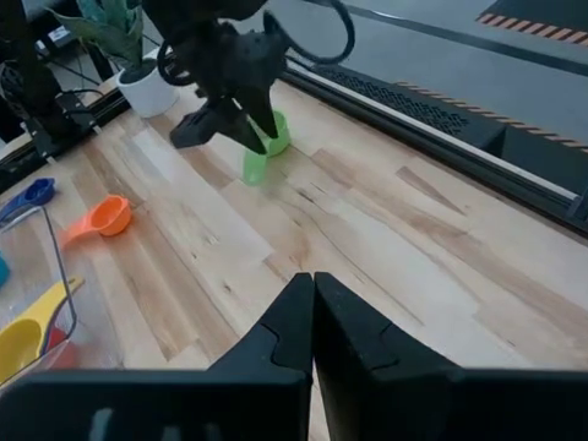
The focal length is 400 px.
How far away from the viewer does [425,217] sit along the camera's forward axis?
0.471 metres

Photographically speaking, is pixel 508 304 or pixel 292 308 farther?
pixel 508 304

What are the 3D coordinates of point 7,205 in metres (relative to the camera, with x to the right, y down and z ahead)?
(-0.532, -0.028, 0.709)

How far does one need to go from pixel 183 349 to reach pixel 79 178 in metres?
0.447

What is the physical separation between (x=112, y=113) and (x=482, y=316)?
773 mm

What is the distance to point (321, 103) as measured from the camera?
25.88 inches

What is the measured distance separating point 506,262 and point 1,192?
0.869 m

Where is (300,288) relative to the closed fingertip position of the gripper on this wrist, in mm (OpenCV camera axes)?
(-3, -4, -16)

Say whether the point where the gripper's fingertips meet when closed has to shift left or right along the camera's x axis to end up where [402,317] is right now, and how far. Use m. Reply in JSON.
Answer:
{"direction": "right", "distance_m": 0.103}

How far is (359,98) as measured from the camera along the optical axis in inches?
24.21

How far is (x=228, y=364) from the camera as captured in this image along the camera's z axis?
0.061m

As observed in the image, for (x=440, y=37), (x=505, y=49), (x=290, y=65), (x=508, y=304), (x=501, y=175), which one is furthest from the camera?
(x=440, y=37)

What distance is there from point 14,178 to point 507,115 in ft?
6.412

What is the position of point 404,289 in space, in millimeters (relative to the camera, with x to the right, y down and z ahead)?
(115, 72, 423)

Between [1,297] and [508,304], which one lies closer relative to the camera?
[508,304]

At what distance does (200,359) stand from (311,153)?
32.3 cm

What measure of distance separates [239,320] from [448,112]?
2.609ft

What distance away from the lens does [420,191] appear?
1.628ft

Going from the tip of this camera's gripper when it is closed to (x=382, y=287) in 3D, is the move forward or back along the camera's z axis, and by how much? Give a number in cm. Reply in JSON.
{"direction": "forward", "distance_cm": 32.1}

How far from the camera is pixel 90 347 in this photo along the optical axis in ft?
1.558

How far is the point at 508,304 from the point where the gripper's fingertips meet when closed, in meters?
0.347

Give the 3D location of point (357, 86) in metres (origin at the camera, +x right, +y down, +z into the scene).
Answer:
(0.173, -0.371, 1.115)

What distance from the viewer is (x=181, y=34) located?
399mm

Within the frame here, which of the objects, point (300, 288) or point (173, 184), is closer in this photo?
point (300, 288)

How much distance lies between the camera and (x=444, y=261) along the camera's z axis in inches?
16.99

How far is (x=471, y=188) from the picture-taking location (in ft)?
1.578

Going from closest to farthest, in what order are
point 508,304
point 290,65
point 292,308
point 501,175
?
point 292,308
point 508,304
point 501,175
point 290,65
